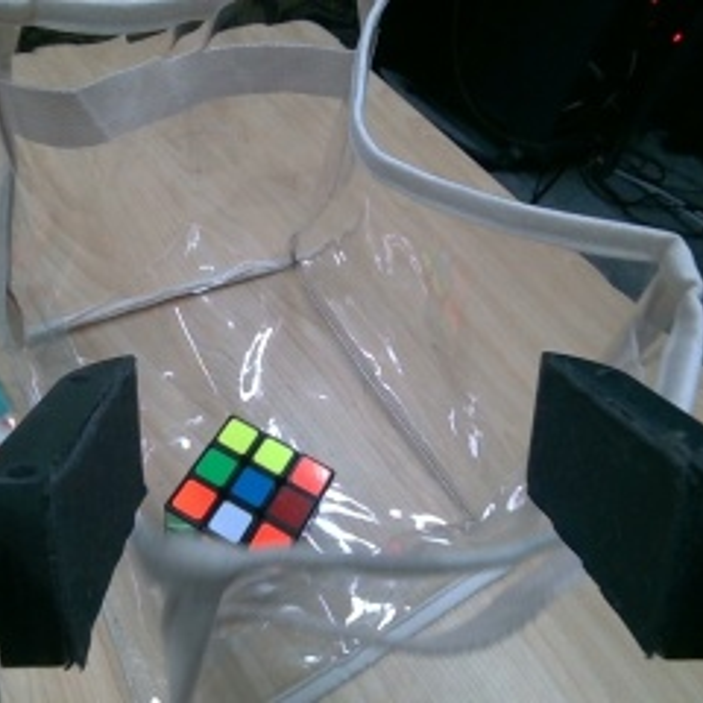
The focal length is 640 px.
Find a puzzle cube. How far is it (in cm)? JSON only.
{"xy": [247, 496], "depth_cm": 27.3}
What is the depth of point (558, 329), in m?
0.453
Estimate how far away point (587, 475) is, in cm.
8.4
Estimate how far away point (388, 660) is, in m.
0.297
